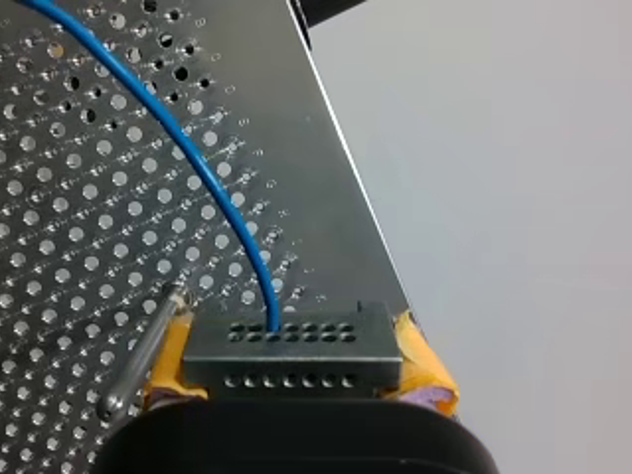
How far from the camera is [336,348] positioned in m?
0.110

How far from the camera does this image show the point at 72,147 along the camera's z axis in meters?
0.350

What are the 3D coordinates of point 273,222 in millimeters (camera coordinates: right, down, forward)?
(-26, -9, 368)

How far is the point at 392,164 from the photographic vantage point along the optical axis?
0.374 m

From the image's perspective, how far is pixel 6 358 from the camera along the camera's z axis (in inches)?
14.69

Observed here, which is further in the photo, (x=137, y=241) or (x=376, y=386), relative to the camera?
(x=137, y=241)

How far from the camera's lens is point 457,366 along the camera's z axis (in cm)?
39.8

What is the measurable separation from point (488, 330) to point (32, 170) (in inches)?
11.97

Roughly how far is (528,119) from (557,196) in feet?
0.171

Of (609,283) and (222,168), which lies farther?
(609,283)

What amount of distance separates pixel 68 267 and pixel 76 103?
10.0 cm

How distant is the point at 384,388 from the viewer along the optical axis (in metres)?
0.110

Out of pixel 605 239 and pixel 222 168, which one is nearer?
pixel 222 168

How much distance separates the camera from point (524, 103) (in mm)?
380

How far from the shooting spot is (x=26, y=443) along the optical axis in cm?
38.5

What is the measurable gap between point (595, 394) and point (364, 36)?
0.281 m

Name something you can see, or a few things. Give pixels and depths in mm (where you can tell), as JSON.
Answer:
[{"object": "holed counter", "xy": [8, 247], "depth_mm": 360}, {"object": "blue cable", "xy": [192, 153]}]

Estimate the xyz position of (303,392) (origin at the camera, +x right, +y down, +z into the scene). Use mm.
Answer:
(-2, 29, 110)
